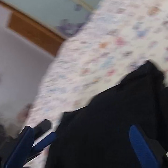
Measured from the camera, point 120,0 is 26.1 in away.
The camera's distance to point 68,36 comes out to 96.5 in.
When point 163,31 and point 43,91 are compared by camera distance, the farther is point 43,91.
The distance of point 68,36 from point 62,31 is about 5.5 in.
The photo places point 164,45 at a depth of 7.9 in.
In this photo, of point 106,78 and point 62,31, the one closer to the camera is point 106,78.
Taking depth into account, point 106,78 and point 43,91 are 29.7 in apart.
